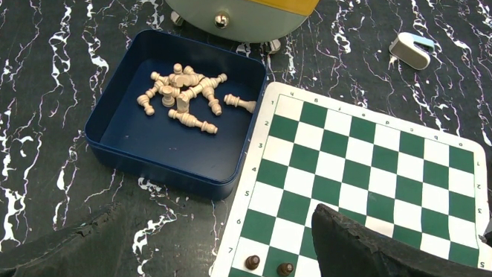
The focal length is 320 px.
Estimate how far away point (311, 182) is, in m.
0.422
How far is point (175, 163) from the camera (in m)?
0.414
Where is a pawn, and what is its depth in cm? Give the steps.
Position in the image: (208, 91)
Edges: (206, 87), (217, 115)
Apparent size = sqrt((217 - 206)^2 + (115 - 87)^2) = 30 px
True size: about 4.4 cm
Distance = focal length * true size / apparent size = 320 * 4.4 / 30 = 46.9 cm
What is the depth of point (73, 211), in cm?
38.0
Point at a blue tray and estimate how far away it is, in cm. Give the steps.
Position in the image: (190, 159)
Edges: (152, 180), (196, 41)
Apparent size = sqrt((196 - 152)^2 + (180 - 41)^2) = 146 px
True size: about 19.5 cm
Distance = focal length * true size / apparent size = 320 * 19.5 / 146 = 42.7 cm
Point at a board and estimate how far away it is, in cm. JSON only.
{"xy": [394, 172], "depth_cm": 43.8}
